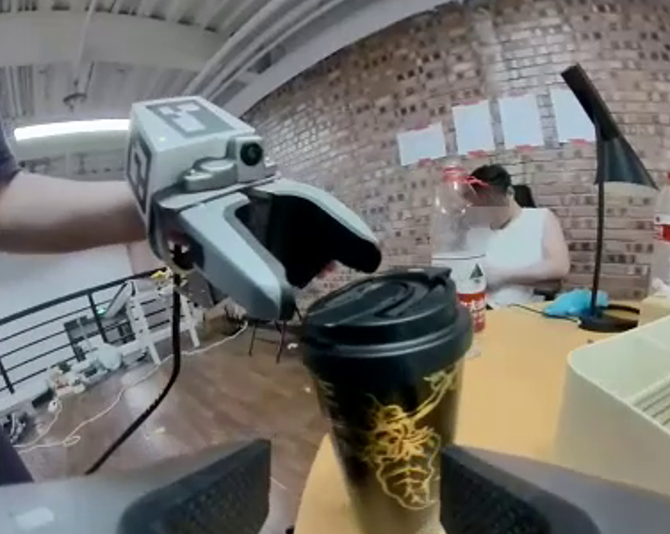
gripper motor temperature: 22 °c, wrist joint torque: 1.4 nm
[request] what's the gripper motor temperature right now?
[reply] the gripper motor is at 22 °c.
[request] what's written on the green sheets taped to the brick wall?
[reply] the sheets are white, not green, and no writing is readable
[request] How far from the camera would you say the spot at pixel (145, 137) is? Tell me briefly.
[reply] Estimated at 6.2 inches.
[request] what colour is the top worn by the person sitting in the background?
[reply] white
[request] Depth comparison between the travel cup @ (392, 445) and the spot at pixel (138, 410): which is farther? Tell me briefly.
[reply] The spot at pixel (138, 410), by depth.
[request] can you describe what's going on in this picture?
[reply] a gripper is held out over a lidded cup on a wooden table, with a bottle, a desk lamp and a seated person in front of a brick wall behind it.
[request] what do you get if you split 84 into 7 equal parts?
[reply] 12 in each part
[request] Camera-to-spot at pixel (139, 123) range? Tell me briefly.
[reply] Approximately 6.3 inches.
